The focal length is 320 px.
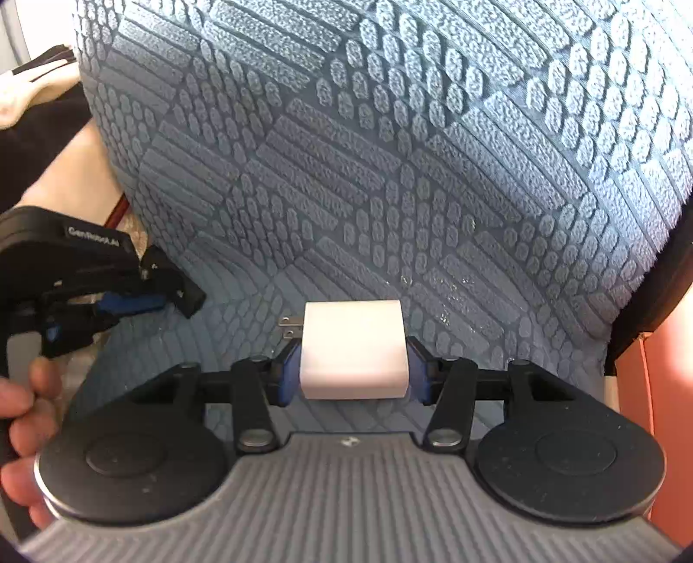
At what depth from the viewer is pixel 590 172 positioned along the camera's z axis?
0.345 ft

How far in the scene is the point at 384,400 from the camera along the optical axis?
161 millimetres

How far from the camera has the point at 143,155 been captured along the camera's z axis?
0.175 m

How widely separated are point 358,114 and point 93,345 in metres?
0.257

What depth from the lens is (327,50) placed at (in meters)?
0.113

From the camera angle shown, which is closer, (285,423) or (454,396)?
(454,396)

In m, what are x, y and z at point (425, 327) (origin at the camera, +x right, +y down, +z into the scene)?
(0.045, 0.037, 0.185)

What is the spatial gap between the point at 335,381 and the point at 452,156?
0.354 feet

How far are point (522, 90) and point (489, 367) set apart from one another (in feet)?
0.466

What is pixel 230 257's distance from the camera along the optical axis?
0.218 metres

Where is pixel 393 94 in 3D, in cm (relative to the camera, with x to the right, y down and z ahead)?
(1.8, -7.2, 12.0)

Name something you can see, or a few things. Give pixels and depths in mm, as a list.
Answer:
- blue textured cushion (390,173): 151 mm
- white charger block (355,349): 120 mm

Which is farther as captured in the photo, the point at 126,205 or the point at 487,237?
the point at 126,205

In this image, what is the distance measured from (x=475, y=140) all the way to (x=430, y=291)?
0.307 ft

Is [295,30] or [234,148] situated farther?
[234,148]

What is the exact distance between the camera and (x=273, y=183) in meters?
0.173

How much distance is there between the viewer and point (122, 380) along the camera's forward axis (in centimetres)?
17.9

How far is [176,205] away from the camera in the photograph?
7.88 inches
